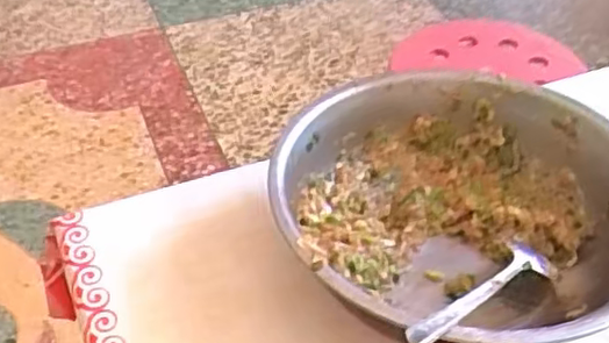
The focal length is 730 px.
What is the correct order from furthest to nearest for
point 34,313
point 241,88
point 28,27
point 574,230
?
point 28,27, point 241,88, point 34,313, point 574,230

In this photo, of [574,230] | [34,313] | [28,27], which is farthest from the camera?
[28,27]

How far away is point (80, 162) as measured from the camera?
158.3cm

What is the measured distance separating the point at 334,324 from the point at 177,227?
15.2 cm

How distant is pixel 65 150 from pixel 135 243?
1116 mm

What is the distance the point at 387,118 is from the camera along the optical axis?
58.6 cm

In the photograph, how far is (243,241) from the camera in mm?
534

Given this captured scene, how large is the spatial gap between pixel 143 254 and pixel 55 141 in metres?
1.158

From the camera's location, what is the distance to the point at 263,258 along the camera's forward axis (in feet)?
1.684

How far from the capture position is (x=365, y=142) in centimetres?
58.1

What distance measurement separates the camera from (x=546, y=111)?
21.91 inches

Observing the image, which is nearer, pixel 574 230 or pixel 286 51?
pixel 574 230

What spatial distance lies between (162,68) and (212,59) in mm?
134

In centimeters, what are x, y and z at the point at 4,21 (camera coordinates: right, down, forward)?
(-84.1, -42.1, 201.1)

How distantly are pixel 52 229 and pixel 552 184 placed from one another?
384 mm

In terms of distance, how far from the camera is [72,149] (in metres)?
1.588

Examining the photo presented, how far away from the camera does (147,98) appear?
1.740m

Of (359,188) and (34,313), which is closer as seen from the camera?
(359,188)

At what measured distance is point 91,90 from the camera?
1.769 m

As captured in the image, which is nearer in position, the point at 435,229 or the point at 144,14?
the point at 435,229

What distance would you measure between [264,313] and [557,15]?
1.786 metres

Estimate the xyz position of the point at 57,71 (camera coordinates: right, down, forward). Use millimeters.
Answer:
(-617, -251, 1803)

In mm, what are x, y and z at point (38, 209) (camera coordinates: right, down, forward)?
(-532, 76, 1434)
